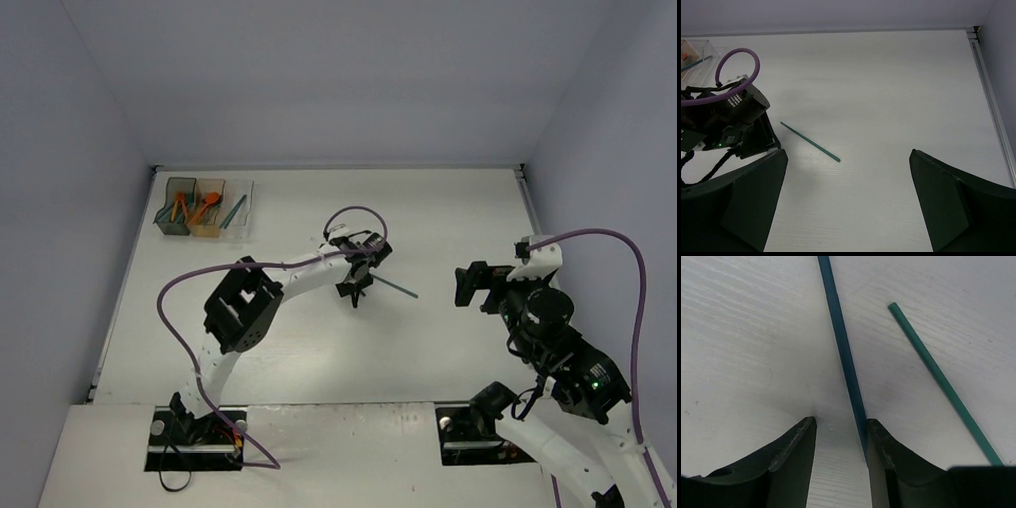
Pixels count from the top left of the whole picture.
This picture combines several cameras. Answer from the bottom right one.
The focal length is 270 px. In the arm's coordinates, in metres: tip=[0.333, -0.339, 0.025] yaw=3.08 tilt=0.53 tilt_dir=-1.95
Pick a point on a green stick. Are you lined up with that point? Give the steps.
Green stick: at (944, 386)
Spot straight below the gripper: (839, 420)
Offset right in the picture: about 0.061 m
Offset up in the picture: about 0.019 m
Picture right, in the arm's axes = (cos(yaw), sin(yaw)) = (cos(3.08), sin(3.08)) = (-0.998, 0.062)
Picture up, in the arm's axes = (-sin(yaw), cos(yaw)) = (-0.062, -0.998)
Move = offset right * picture right + offset up * picture up = 0.061 * (-0.998, 0.062) + 0.019 * (-0.062, -0.998) = (-0.062, -0.015) m
Target = tip + move = (0.333, -0.339) + (-0.062, -0.015) = (0.271, -0.354) m
Distance to move = sqrt((-0.062)^2 + (-0.015)^2) = 0.064 m
Lined up (within 0.02 m)? 0.064 >= 0.02, so no
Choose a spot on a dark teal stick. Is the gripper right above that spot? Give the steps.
Dark teal stick: at (839, 341)
Spot straight below the gripper: (839, 420)
Offset right in the picture: about 0.000 m
Offset up in the picture: about 0.045 m
Picture right, in the arm's axes = (cos(yaw), sin(yaw)) = (cos(3.08), sin(3.08)) = (-0.998, 0.062)
Picture up, in the arm's axes = (-sin(yaw), cos(yaw)) = (-0.062, -0.998)
Move = offset right * picture right + offset up * picture up = 0.000 * (-0.998, 0.062) + 0.045 * (-0.062, -0.998) = (-0.003, -0.045) m
Target = tip + move = (0.333, -0.339) + (-0.003, -0.045) = (0.330, -0.384) m
Distance to move = sqrt((-0.003)^2 + (-0.045)^2) = 0.045 m
Lined up (within 0.02 m)? 0.045 >= 0.02, so no
